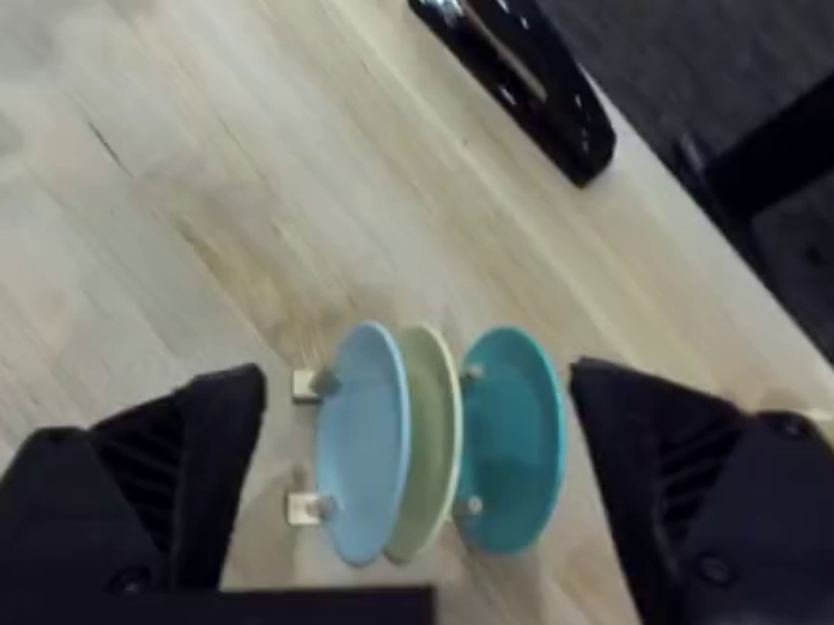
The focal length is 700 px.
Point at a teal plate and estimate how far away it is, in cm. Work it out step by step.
Position in the image: (511, 435)
Edges: (507, 554), (517, 328)
Apparent size = sqrt((517 - 507)^2 + (554 - 328)^2) = 226 px
Real size: about 11.0 cm
Distance = focal length * real size / apparent size = 700 * 11.0 / 226 = 34.1 cm
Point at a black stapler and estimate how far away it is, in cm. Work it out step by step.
Position in the image: (517, 78)
Edges: (492, 96), (559, 34)
Apparent size = sqrt((559 - 492)^2 + (96 - 34)^2) = 91 px
Real size: about 6.0 cm
Distance = focal length * real size / apparent size = 700 * 6.0 / 91 = 46.2 cm
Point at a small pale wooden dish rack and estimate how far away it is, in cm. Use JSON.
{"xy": [304, 510], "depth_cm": 37.7}
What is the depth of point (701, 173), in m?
1.541
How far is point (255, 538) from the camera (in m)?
0.379
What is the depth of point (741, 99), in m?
1.697
